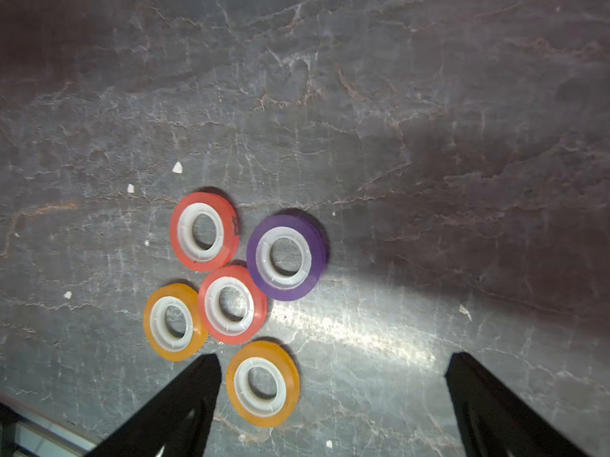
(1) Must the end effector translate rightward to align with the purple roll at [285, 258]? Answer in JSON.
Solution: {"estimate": false}
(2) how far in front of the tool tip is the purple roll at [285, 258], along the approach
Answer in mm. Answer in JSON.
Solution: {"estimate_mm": 88}
